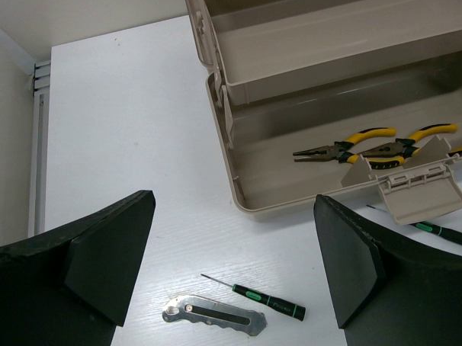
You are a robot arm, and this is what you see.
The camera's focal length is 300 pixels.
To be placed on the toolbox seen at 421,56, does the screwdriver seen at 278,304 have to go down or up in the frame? Up.
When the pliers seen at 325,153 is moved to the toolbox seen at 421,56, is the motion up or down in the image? Up.
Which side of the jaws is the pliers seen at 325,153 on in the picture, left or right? Right.
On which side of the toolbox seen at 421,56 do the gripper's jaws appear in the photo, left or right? Left.
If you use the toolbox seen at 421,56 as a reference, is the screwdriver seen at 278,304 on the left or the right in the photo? Left.
